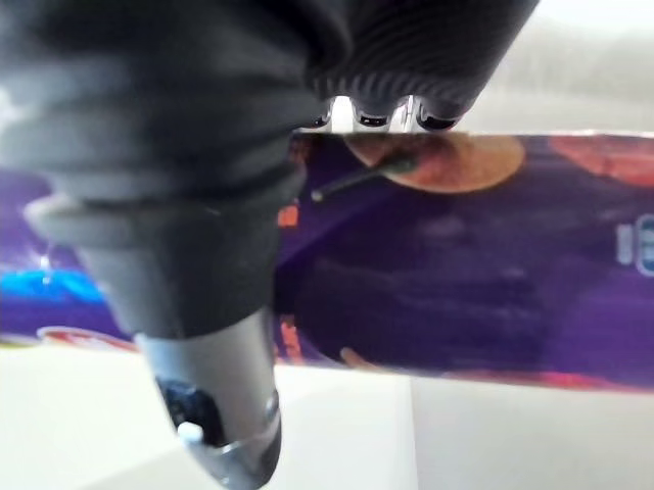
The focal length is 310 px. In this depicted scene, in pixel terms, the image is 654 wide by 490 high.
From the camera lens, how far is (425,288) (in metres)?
0.081

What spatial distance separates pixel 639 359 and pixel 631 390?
12 millimetres

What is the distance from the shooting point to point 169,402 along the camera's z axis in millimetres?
72

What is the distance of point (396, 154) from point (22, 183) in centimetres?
10.6

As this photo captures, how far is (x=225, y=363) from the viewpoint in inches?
2.61

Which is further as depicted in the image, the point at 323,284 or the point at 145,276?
the point at 323,284

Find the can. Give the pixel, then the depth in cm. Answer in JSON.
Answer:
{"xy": [460, 265], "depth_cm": 8.0}

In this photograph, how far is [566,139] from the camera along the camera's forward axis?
8.3 centimetres

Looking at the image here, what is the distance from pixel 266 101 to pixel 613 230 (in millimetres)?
85

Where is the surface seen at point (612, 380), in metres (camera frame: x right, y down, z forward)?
(0.077, 0.032, 0.079)

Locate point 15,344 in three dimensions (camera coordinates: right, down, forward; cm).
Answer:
(-10.2, 3.0, 10.3)

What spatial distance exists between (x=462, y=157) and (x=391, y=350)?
5.6cm

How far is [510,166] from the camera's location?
81 millimetres

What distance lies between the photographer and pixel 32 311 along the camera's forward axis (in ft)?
0.312

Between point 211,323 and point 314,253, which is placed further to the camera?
point 314,253

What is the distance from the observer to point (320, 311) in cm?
8.7

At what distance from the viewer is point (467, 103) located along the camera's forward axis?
8.6 cm
